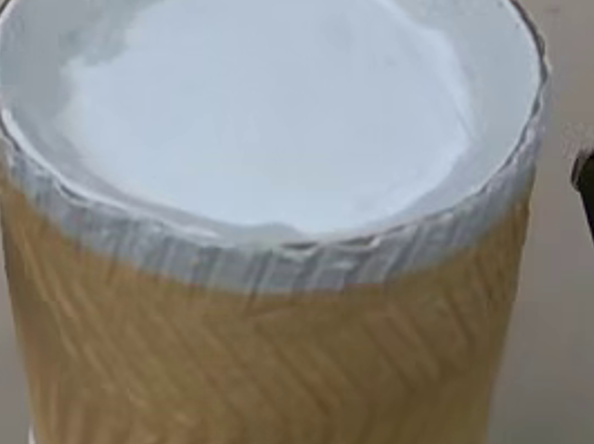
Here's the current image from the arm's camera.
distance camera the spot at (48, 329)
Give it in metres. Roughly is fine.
0.08 m

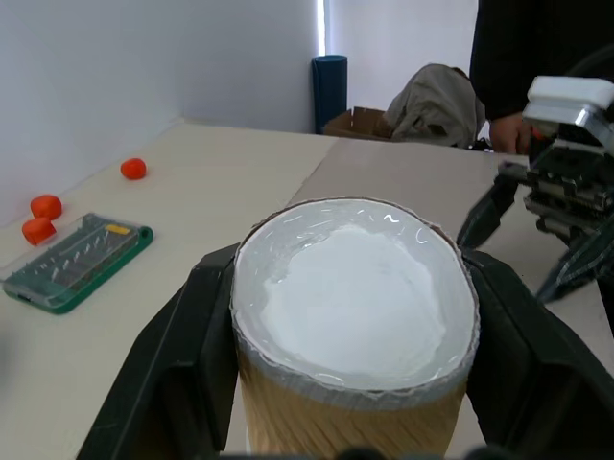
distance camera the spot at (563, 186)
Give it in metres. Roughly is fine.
0.25 m

